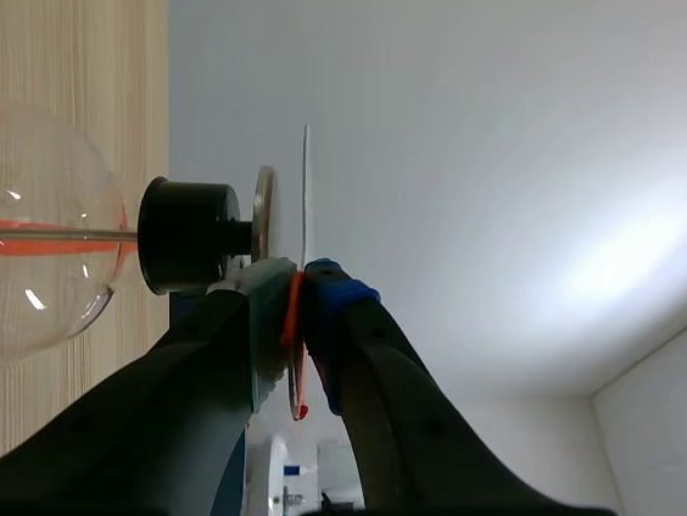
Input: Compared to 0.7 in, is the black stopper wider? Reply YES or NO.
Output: YES
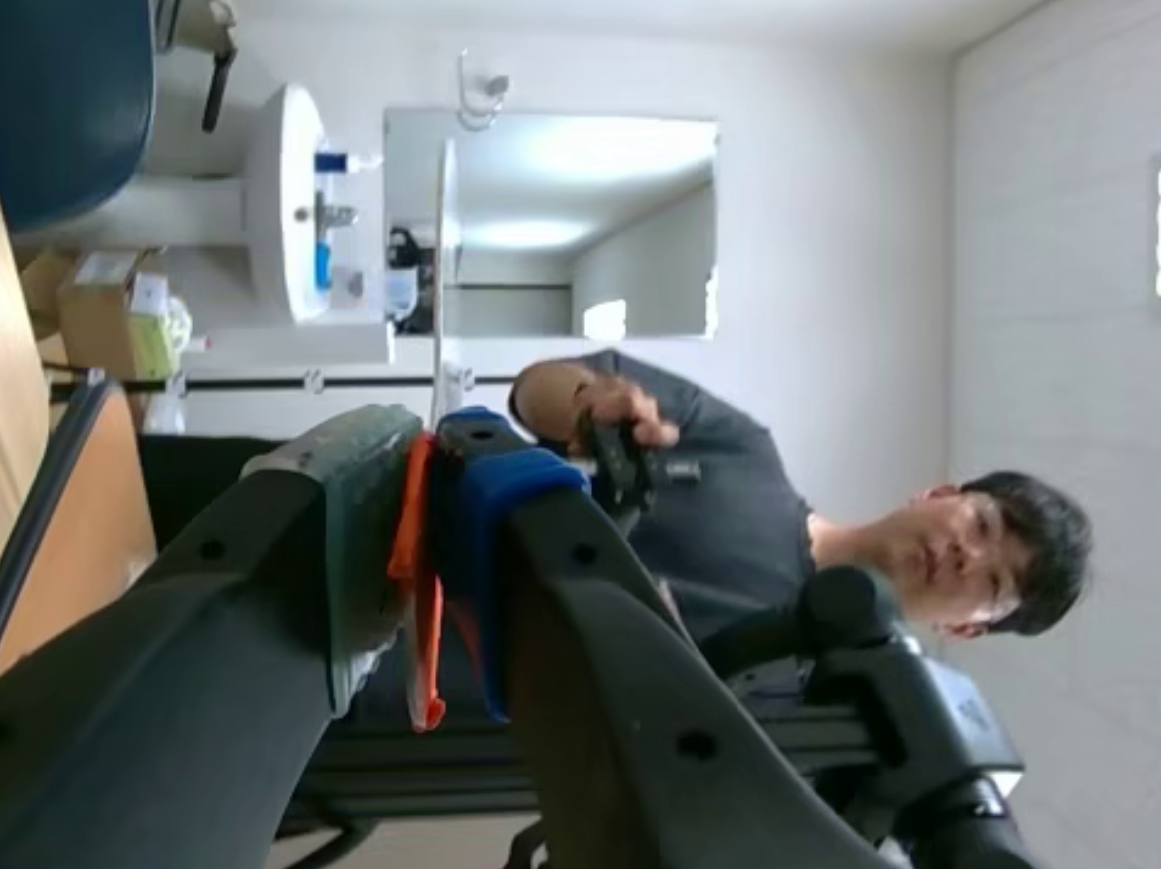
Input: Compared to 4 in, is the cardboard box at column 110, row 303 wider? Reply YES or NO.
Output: YES
